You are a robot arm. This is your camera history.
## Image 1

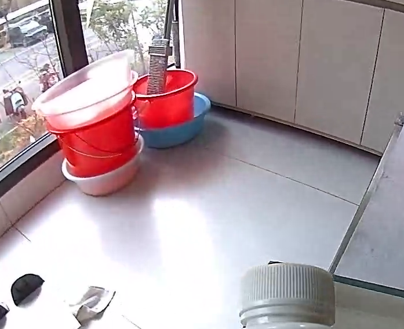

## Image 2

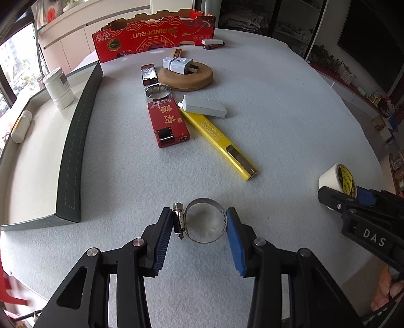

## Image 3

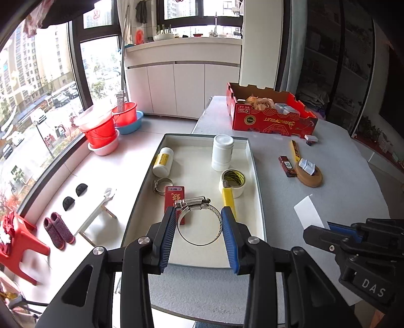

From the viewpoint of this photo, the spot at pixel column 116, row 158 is 117.6 centimetres away.
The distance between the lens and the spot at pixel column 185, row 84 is 121.3 centimetres.
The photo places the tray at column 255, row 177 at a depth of 27.9 centimetres.
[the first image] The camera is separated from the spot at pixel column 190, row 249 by 103.2 centimetres.
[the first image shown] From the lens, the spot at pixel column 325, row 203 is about 112.3 centimetres away.
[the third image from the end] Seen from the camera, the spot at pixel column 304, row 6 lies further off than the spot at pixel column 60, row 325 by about 47.5 centimetres.
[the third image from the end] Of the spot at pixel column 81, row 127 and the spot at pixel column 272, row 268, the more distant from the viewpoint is the spot at pixel column 81, row 127.
